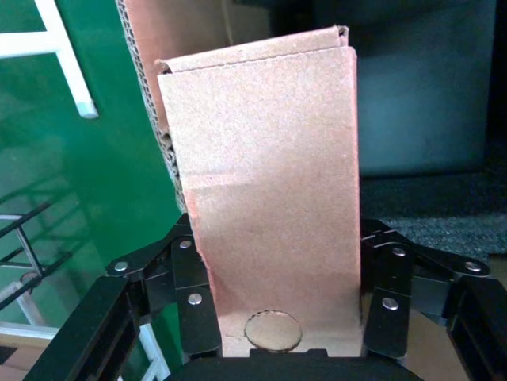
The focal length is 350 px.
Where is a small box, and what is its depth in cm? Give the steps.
Pixel: (270, 199)
Opposite edges: (190, 221), (359, 189)
Span in the image = sqrt((359 - 190)**2 + (221 - 189)**2) = 172 px
Actual span ~ 5.6 cm
Distance = focal length * actual span / span in the image = 350 * 5.6 / 172 = 11.4 cm
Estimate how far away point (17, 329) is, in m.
1.323
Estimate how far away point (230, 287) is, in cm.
12.5
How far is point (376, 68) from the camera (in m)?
0.360
